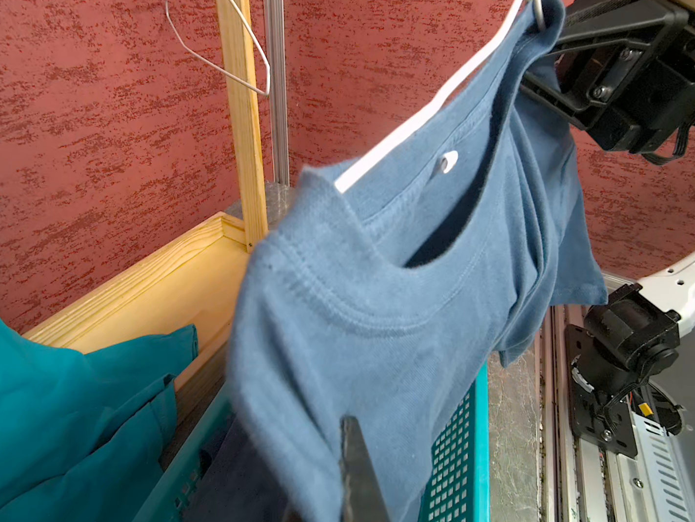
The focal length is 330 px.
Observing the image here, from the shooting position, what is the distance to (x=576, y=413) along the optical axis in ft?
1.52

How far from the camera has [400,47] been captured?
0.67 metres

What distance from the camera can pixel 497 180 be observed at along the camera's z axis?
17.3 cm

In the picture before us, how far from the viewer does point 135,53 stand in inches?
19.54

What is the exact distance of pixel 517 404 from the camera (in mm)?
480

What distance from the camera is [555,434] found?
1.490 ft

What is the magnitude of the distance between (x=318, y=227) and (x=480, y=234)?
0.366 ft

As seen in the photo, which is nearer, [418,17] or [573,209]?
[573,209]

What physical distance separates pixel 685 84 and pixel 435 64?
1.827 feet

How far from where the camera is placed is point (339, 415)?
0.284ft

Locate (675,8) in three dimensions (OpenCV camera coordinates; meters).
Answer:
(0.176, -0.127, 0.178)

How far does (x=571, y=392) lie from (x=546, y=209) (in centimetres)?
41.0

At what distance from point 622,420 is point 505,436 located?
0.17 m

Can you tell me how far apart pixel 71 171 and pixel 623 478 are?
0.83m

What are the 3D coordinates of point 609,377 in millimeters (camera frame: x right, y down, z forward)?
(357, 148, 466)

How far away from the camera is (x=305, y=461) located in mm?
64

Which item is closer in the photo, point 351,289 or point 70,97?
point 351,289

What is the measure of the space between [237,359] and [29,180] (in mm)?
561

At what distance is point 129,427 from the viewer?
1.156ft

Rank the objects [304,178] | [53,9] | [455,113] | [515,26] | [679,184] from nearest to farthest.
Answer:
[304,178]
[455,113]
[515,26]
[53,9]
[679,184]

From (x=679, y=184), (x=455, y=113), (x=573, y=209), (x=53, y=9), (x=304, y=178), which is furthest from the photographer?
(x=679, y=184)

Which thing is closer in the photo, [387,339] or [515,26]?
[387,339]

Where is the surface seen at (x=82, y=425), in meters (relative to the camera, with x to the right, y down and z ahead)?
(-0.302, 0.174, 0.369)
